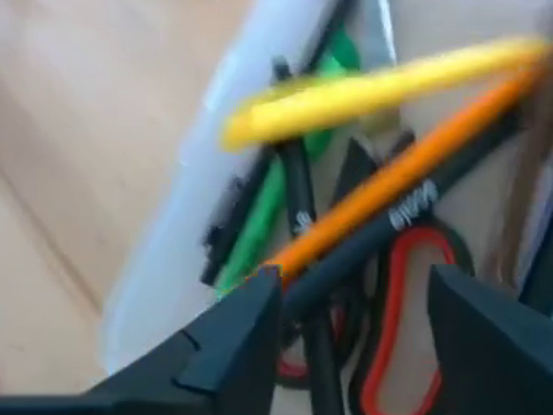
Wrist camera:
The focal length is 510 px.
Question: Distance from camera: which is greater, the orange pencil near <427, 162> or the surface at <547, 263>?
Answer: I'd go with the orange pencil near <427, 162>.

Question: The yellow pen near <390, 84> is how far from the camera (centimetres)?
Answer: It's 16.4 centimetres away.

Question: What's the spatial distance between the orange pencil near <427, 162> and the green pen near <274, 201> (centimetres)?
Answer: Somewhere around 6.0 centimetres.

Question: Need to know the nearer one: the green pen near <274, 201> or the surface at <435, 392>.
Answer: The surface at <435, 392> is nearer the lens.

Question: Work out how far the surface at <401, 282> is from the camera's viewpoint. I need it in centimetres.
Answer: 16.1 centimetres or so.

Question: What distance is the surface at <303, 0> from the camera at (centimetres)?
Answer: Roughly 19.8 centimetres from the viewpoint.

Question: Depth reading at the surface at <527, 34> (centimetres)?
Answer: The camera is 17.4 centimetres from the surface at <527, 34>.

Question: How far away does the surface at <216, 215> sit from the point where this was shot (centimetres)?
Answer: Maybe 19.5 centimetres.

